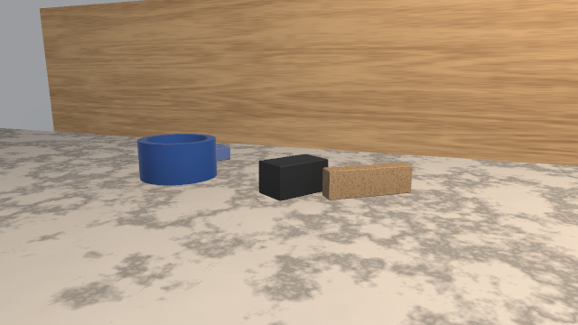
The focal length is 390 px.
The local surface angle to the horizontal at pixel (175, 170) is 90°.
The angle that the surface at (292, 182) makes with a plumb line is 0°.
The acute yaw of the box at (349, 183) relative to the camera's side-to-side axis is 17°.
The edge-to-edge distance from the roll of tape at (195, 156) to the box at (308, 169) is 3.4 inches.
